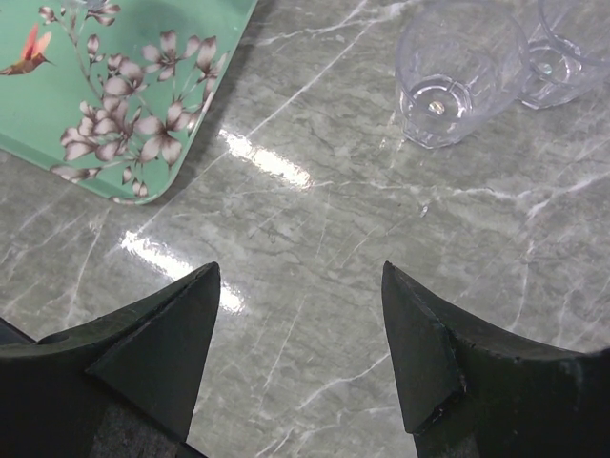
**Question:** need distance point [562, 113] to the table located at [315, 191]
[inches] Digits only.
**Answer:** 8.7

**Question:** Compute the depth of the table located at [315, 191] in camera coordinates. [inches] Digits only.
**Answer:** 13.2

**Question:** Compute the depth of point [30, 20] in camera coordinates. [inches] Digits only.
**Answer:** 15.0

